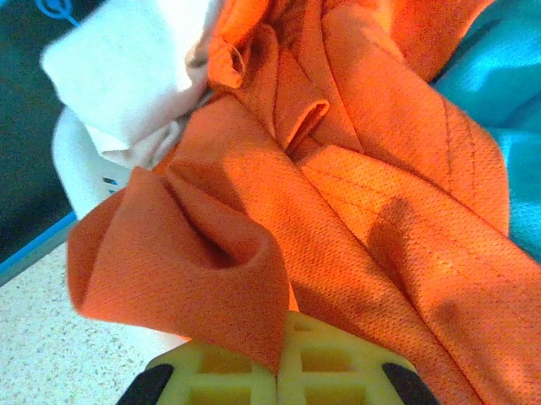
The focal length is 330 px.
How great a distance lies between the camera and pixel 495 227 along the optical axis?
103 mm

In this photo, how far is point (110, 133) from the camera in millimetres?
162

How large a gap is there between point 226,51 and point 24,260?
0.30 metres

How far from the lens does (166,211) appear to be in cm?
9.9

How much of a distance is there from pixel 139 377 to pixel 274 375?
0.081 ft

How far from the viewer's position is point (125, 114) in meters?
0.15

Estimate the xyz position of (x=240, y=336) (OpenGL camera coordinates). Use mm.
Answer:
(-7, -27, -69)

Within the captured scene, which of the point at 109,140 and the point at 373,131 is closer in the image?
the point at 373,131

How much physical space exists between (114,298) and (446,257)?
0.319ft

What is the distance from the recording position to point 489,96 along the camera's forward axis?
120 millimetres

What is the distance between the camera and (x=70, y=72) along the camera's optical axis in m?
0.13

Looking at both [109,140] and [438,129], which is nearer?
[438,129]

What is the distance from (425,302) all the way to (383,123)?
0.06m

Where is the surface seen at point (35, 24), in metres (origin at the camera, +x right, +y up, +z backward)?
(-0.142, 0.110, -0.198)

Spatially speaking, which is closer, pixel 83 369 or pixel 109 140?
pixel 109 140

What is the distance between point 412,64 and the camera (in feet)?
0.45

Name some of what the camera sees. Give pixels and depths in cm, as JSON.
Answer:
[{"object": "white cloth", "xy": [128, 68], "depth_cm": 14.2}, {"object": "orange shirt", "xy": [355, 212], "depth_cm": 11.7}]

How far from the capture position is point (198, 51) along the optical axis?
147 mm
